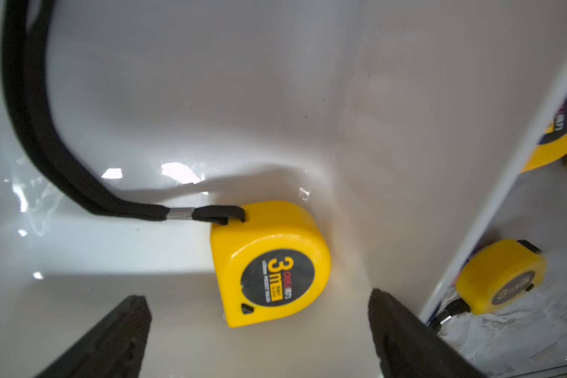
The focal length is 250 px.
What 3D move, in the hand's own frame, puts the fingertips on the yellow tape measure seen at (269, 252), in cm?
Right: 0.4cm / up: 0.9cm / forward: 1.7cm.
